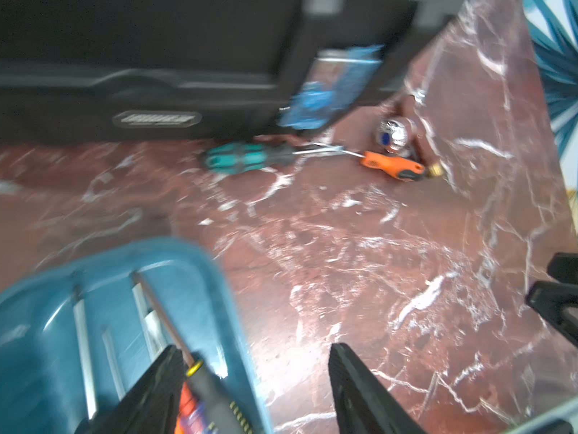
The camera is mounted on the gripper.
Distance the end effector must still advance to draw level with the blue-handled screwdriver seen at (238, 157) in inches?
6.9
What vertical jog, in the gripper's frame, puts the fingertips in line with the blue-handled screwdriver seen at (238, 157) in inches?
1.1 up
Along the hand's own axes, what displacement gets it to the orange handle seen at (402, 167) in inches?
7.2 to the right, 0.0 up, 9.2 forward
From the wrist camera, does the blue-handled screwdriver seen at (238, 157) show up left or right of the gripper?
left
